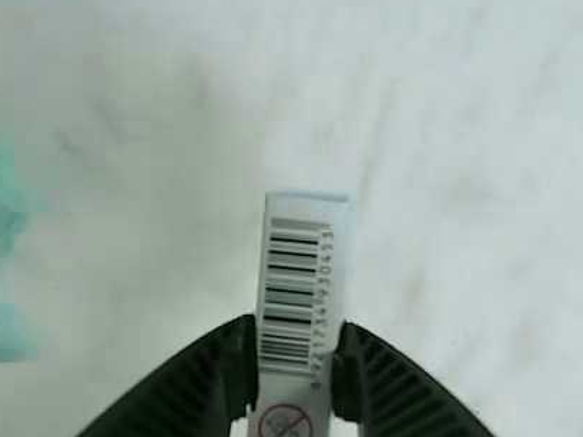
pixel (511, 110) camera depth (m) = 0.19
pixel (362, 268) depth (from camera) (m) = 0.19
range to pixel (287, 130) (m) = 0.19
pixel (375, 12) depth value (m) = 0.19
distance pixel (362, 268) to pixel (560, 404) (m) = 0.07
